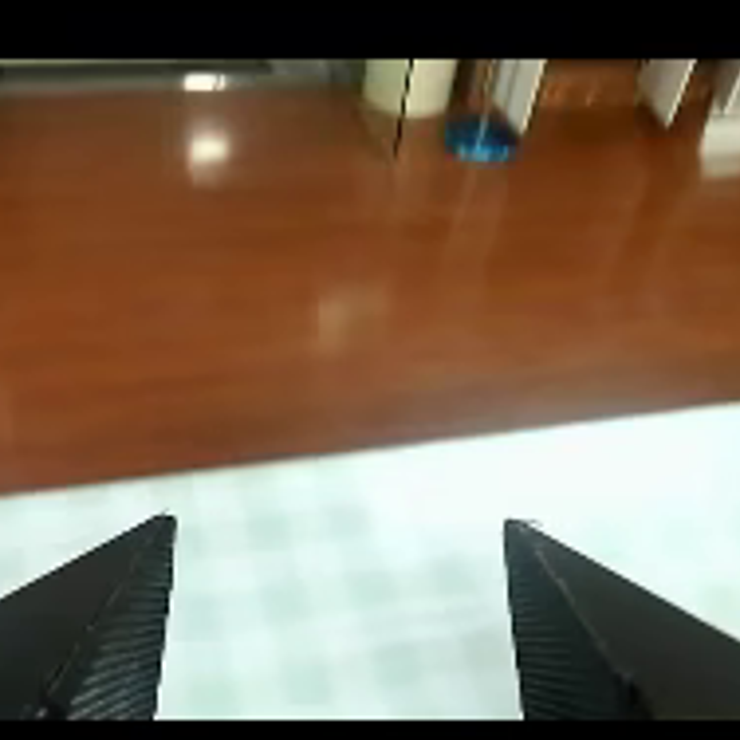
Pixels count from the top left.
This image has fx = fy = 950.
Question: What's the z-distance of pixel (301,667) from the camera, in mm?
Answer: 762 mm

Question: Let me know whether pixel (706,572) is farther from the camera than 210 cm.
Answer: No

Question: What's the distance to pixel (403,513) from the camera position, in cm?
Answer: 88.4 cm

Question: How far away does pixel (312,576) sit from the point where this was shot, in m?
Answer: 0.826 m

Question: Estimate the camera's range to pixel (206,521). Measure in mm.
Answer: 853 mm

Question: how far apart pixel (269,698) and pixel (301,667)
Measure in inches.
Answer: 1.5 in

